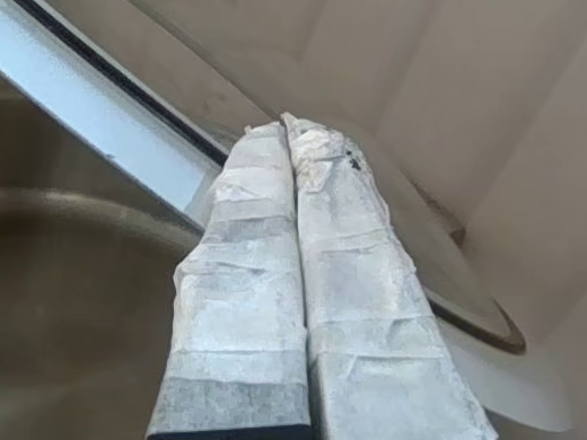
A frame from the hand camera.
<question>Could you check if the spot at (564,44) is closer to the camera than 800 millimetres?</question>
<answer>Yes.</answer>
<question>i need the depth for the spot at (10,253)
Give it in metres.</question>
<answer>Roughly 0.414 metres from the viewpoint.</answer>
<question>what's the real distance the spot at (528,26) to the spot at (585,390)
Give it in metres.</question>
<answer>0.191 metres or so.</answer>
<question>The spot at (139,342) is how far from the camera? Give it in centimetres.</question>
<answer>Close to 40.9 centimetres.</answer>
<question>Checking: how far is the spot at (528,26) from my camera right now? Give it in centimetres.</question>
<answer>Maybe 38.0 centimetres.</answer>
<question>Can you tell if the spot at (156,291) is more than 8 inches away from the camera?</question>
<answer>Yes.</answer>
